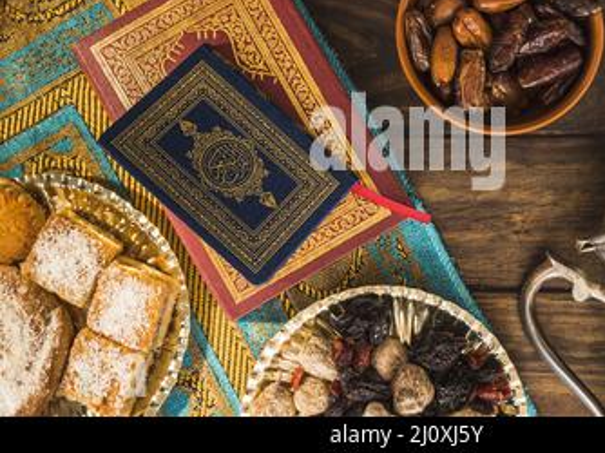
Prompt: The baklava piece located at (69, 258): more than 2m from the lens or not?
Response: Nope

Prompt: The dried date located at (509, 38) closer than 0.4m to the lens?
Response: Nope

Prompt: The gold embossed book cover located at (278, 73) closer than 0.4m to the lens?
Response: Nope

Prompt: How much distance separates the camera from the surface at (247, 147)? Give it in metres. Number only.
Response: 0.790

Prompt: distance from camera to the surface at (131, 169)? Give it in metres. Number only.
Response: 0.791

